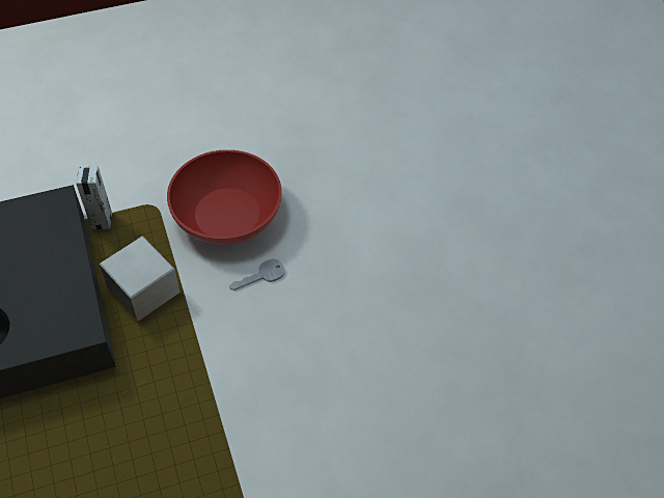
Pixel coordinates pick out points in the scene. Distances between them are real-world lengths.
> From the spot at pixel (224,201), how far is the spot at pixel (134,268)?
138 mm
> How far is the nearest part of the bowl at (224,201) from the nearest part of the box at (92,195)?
61 mm
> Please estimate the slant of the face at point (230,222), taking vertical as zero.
90°
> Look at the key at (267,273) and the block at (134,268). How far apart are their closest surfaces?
47 mm
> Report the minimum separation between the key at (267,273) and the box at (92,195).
143 mm
